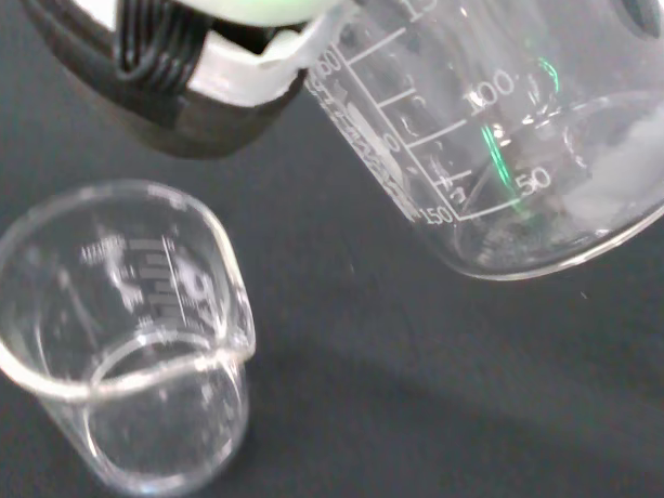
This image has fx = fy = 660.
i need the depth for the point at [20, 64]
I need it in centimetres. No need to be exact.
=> The point at [20, 64] has a depth from the camera of 37 cm.
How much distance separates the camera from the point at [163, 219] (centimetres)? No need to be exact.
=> The distance between the lens and the point at [163, 219] is 31 cm.
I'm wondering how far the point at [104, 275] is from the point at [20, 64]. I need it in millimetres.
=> The vector from the point at [20, 64] to the point at [104, 275] has a length of 163 mm.
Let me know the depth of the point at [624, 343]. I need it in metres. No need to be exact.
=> Looking through the camera, the point at [624, 343] is about 0.29 m away.
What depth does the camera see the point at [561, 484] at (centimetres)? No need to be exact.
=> The point at [561, 484] has a depth from the camera of 26 cm.
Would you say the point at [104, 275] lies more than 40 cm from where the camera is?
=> No
